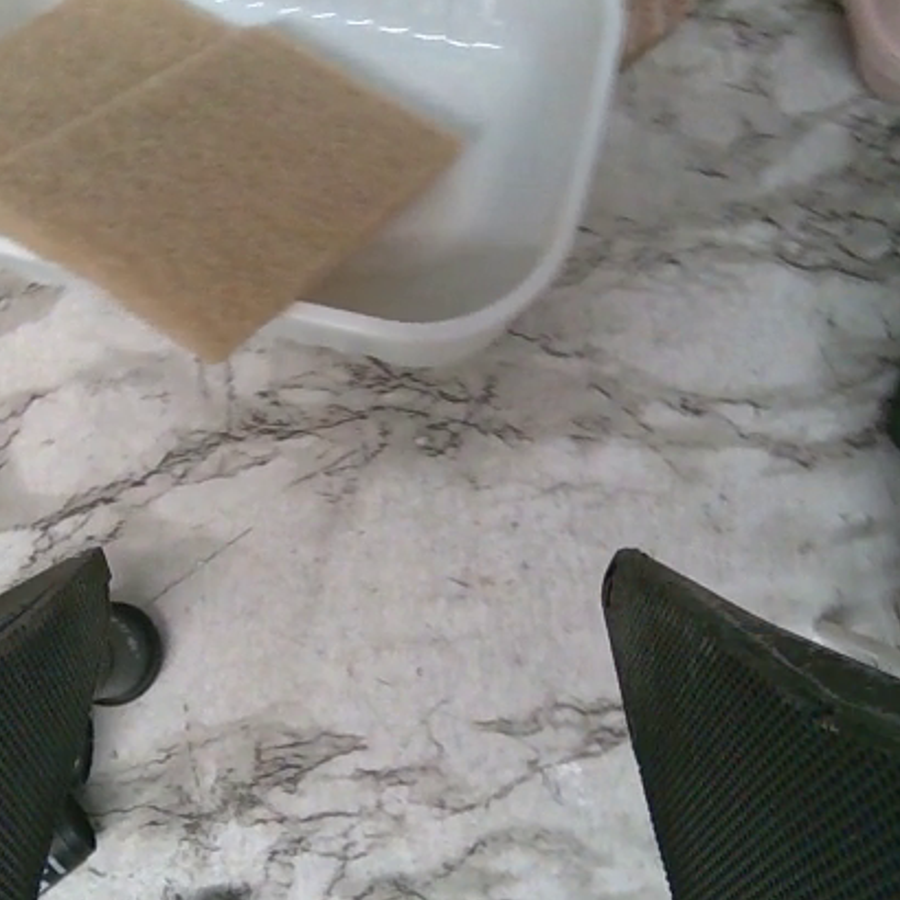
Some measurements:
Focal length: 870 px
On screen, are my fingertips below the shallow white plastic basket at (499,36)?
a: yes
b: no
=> a
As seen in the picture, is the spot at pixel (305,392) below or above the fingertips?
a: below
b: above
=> b
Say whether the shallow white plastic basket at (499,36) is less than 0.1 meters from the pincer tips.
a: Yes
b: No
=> b
